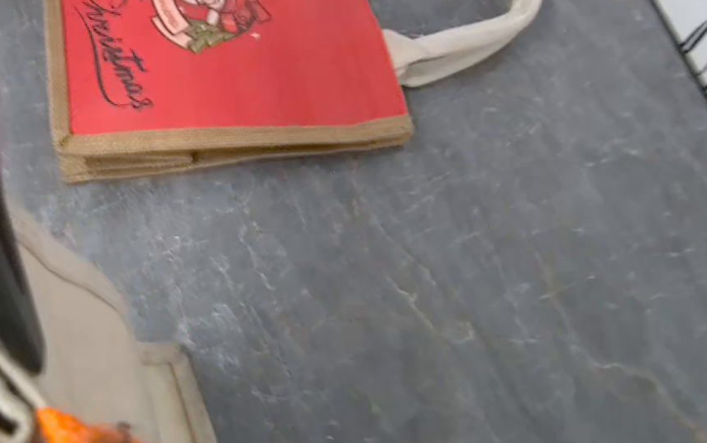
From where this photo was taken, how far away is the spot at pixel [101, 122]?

34.5 cm

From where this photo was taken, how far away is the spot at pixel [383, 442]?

34.0 cm

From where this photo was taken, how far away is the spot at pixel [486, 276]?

41.7 cm

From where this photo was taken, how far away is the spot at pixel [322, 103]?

42.2 cm

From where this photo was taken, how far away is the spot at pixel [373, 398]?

35.1 cm

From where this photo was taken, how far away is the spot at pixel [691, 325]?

44.3 cm

